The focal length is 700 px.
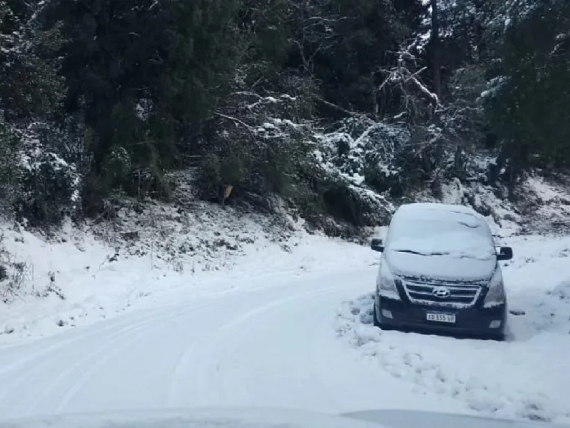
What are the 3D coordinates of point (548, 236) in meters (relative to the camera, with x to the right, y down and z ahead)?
(10.58, 0.92, 27.92)

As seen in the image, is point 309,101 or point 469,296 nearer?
point 469,296

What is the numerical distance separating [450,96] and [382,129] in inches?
193

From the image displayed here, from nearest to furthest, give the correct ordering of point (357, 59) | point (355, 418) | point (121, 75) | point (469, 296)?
point (355, 418)
point (469, 296)
point (121, 75)
point (357, 59)

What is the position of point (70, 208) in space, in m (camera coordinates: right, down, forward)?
(-5.32, -0.13, 17.31)

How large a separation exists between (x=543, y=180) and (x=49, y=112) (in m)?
28.7

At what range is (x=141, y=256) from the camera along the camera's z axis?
17.4 meters

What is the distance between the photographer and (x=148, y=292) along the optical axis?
48.1 ft

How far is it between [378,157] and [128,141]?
450 inches

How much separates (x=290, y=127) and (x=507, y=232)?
1212cm

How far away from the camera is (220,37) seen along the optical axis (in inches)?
740

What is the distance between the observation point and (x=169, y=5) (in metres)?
17.6

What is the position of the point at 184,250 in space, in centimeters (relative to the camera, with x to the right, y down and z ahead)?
(-271, 98, 1878)

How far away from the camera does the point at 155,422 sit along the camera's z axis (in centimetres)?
555

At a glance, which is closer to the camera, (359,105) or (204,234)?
(204,234)

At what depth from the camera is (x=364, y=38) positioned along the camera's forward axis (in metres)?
27.4

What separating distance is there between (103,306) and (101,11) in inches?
320

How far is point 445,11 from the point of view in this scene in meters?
31.2

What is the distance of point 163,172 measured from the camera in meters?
20.1

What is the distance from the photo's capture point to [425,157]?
29.2m

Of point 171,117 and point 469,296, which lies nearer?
point 469,296

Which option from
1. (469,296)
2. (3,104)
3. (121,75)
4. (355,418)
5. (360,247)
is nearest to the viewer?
(355,418)

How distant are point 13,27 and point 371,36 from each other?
618 inches
